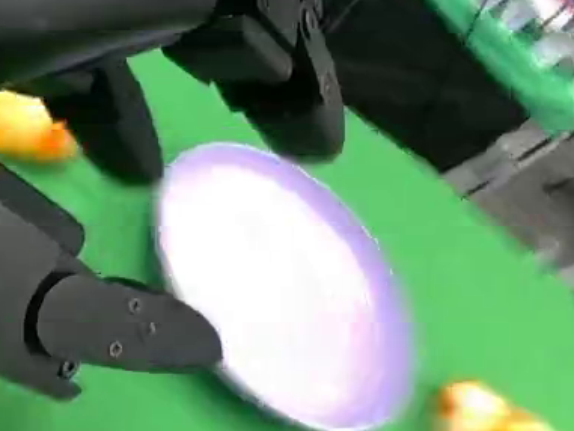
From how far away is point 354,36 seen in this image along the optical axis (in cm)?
96.2

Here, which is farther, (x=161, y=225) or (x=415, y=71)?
(x=415, y=71)

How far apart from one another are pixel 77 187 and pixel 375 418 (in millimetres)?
209

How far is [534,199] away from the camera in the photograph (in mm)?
2844

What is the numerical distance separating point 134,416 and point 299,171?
0.23m

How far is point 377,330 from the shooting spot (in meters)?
0.41

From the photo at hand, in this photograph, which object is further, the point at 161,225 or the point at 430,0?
the point at 430,0

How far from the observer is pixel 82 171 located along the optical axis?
32.4 cm

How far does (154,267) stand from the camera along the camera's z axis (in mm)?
323

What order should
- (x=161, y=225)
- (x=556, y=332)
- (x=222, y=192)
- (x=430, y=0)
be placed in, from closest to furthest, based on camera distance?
(x=161, y=225), (x=222, y=192), (x=556, y=332), (x=430, y=0)

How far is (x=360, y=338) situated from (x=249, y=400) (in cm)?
12.2

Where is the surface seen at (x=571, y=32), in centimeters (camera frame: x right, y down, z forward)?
(50.7, -33.0, 109.0)

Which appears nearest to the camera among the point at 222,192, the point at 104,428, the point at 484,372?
the point at 104,428

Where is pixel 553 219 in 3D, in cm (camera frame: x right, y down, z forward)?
(122.2, 1.3, 286.3)

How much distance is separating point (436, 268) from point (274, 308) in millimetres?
219

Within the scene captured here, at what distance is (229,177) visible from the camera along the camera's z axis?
1.317 feet

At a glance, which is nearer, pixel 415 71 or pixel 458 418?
pixel 458 418

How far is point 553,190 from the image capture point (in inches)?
118.85

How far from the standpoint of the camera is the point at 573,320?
2.215 feet

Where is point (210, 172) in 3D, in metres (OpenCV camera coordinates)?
(-0.051, -0.028, 0.386)

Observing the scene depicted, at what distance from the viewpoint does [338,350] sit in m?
0.39

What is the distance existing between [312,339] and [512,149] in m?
0.80

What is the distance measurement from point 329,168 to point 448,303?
15.1 centimetres
